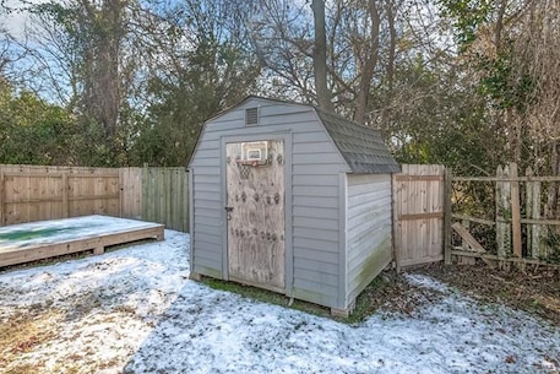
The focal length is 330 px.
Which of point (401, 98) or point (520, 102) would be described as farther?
point (401, 98)

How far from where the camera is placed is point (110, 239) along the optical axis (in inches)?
245

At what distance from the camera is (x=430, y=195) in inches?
221

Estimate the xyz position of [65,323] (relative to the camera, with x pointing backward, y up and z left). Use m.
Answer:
(-3.44, -1.42, 2.26)

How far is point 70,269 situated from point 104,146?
5.01m

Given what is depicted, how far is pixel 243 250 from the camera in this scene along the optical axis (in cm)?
433

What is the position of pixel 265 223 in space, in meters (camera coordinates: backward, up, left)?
(-4.12, -0.45, 0.19)

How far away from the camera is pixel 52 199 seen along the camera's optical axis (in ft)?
24.9

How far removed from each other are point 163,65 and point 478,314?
30.2 ft

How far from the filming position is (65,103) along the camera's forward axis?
9452 millimetres

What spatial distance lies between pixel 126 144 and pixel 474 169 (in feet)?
29.0

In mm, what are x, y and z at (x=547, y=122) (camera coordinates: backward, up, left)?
(-4844, 938, -3789)

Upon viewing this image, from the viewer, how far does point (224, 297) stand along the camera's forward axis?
424 cm

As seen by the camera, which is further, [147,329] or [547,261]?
[547,261]

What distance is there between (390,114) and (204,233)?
5.39m

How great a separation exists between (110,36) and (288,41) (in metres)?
5.12

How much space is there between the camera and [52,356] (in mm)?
2831

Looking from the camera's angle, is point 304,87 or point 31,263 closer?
point 31,263

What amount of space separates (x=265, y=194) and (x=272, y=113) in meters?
0.99

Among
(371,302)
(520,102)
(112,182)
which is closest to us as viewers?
(371,302)

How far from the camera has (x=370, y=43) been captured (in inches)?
312

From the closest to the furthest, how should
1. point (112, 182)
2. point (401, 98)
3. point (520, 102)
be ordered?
point (520, 102) < point (401, 98) < point (112, 182)

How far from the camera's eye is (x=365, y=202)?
418 cm
